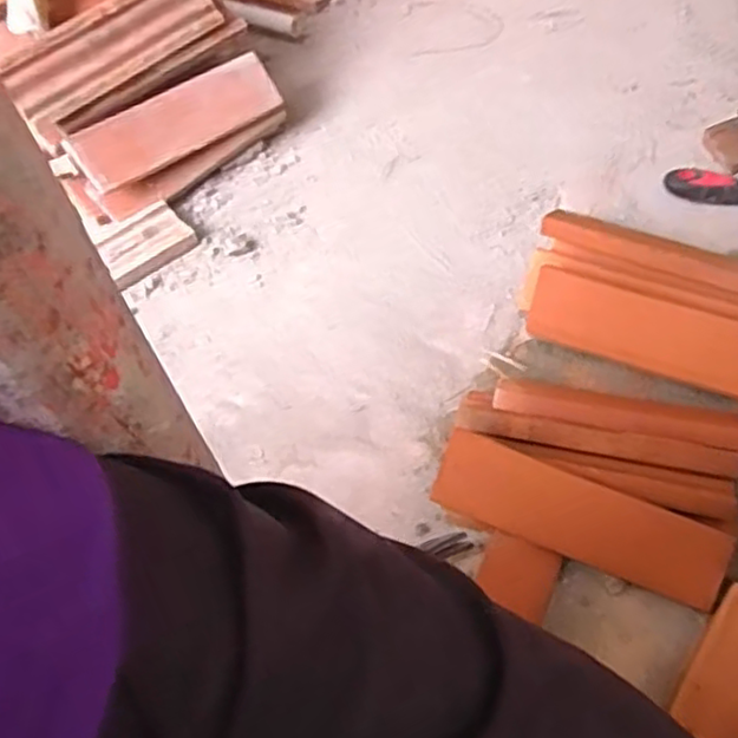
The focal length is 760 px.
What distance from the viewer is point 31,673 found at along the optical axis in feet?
0.478

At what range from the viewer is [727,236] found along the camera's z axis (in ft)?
2.533

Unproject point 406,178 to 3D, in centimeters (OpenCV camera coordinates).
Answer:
(5.2, -20.9, 90.2)

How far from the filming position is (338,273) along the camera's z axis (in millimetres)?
825

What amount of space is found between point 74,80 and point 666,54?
2.267 feet

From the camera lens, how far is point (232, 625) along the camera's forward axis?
174mm

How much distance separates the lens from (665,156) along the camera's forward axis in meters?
0.859

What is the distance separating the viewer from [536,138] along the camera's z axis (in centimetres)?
91.9

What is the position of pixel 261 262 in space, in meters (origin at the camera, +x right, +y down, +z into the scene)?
(-0.104, -0.105, 0.851)

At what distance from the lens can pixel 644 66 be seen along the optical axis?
0.981 m

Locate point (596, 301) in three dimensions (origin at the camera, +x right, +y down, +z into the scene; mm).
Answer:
(211, -59, 678)

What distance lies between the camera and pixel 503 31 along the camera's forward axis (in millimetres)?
1086

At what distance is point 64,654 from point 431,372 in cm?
58.8

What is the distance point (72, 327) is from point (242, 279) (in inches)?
26.72

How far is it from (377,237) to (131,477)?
675 millimetres

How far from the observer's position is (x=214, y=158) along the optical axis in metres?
0.917
